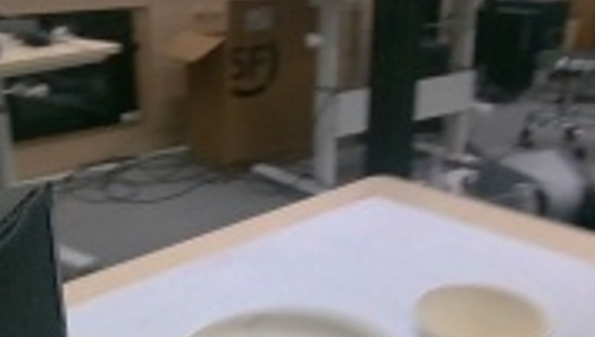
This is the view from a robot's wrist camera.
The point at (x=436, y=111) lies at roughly 278 cm from the camera.
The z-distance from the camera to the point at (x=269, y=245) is 65 cm.
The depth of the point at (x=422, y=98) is 271 cm.
